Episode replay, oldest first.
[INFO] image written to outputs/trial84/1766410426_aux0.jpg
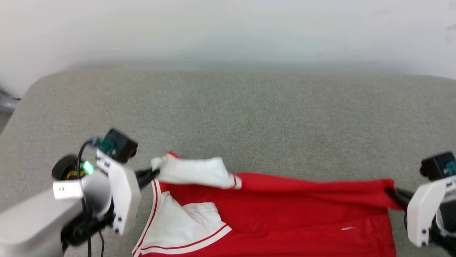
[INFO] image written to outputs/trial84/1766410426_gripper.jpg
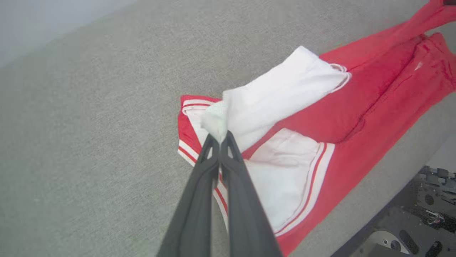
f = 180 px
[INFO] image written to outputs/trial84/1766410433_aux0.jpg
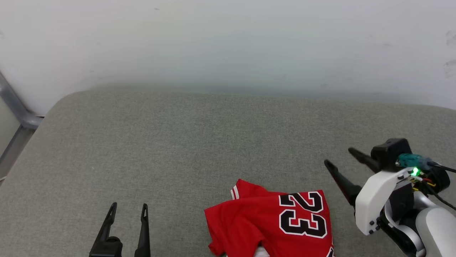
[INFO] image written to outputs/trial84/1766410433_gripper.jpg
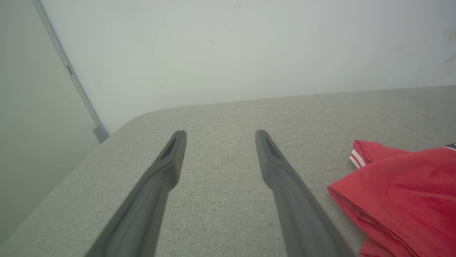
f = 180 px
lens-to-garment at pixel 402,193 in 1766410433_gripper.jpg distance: 18 centimeters
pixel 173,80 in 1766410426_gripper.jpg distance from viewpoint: 25 centimeters
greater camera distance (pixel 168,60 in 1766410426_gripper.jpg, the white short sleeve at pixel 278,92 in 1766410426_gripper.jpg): pixel 168,60 in 1766410426_gripper.jpg
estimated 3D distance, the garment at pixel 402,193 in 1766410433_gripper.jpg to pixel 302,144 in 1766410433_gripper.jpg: 14 centimeters
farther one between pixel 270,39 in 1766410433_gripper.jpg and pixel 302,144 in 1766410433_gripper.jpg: pixel 270,39 in 1766410433_gripper.jpg
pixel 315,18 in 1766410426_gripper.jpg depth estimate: 29 centimeters
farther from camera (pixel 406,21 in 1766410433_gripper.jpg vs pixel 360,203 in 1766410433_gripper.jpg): pixel 406,21 in 1766410433_gripper.jpg
